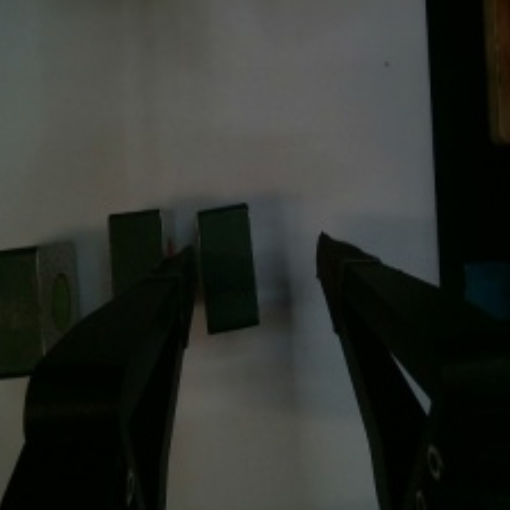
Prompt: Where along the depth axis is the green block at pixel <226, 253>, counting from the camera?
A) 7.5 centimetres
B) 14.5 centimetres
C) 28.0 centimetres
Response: B

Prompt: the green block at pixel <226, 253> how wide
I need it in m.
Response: 0.021 metres

